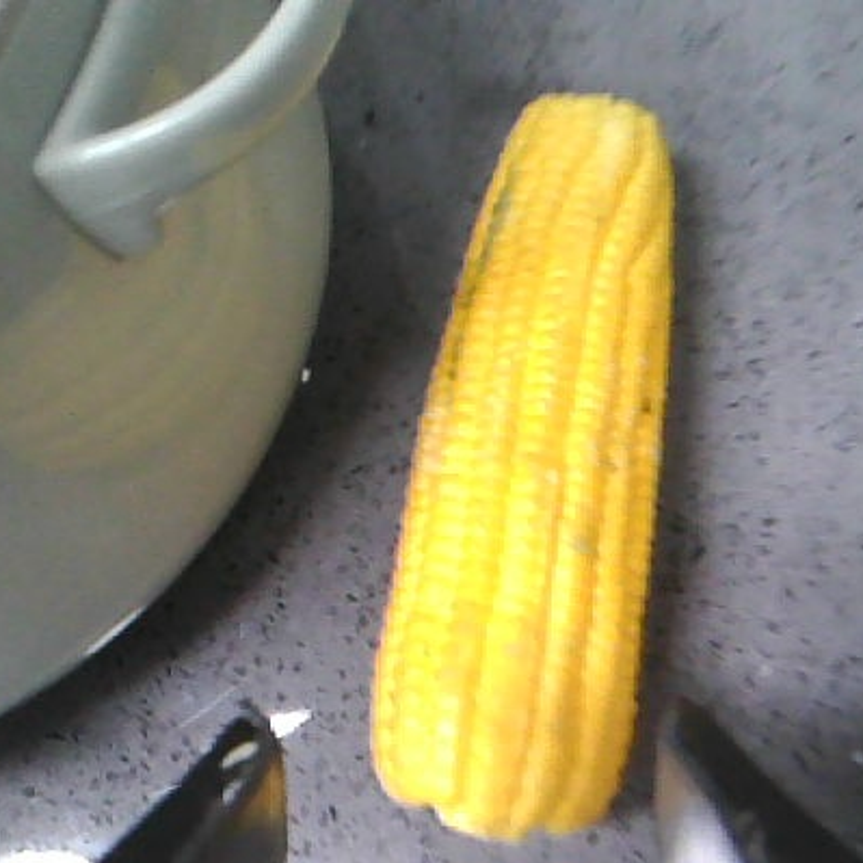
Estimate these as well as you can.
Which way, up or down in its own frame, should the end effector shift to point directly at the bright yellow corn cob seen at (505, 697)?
down
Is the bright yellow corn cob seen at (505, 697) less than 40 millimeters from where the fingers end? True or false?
false
